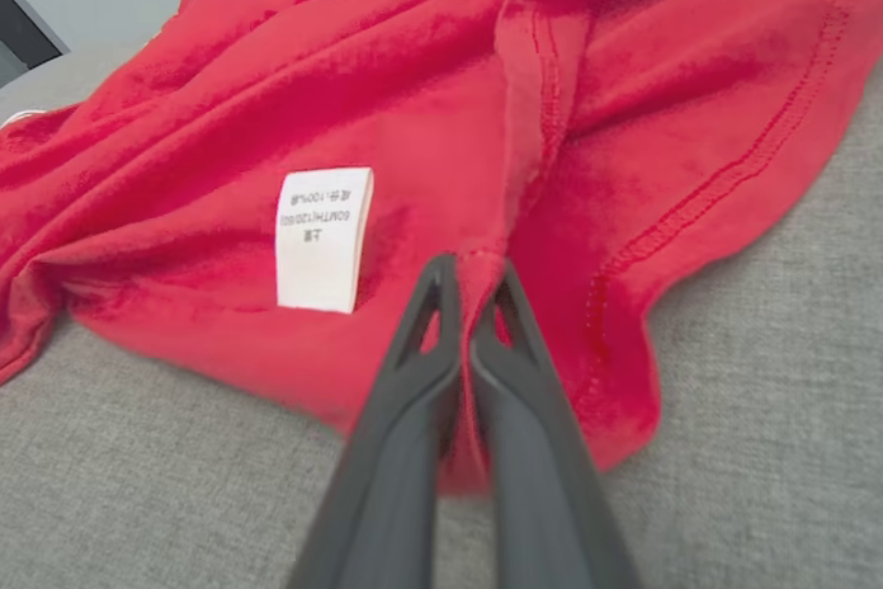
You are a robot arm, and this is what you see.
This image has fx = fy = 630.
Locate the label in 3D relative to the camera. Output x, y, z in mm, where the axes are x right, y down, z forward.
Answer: (-34, -4, 162)
